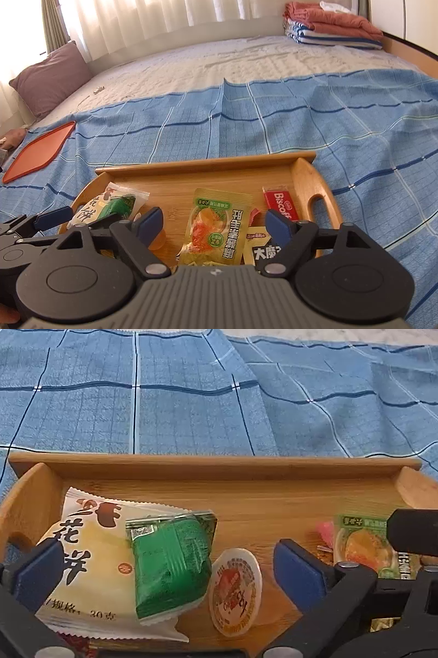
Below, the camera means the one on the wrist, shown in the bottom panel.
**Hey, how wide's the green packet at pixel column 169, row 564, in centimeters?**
~3.7 cm

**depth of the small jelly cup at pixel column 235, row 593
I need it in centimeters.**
~19.0 cm

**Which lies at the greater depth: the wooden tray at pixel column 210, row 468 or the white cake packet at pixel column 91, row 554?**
the wooden tray

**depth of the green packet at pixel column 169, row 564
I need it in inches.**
~6.9 in

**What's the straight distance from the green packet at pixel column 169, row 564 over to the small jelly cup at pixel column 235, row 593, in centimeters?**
~4.3 cm

